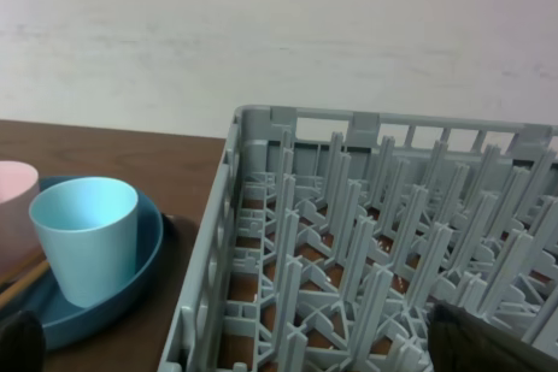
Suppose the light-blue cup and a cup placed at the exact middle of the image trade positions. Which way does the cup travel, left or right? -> left
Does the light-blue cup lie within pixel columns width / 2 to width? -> no
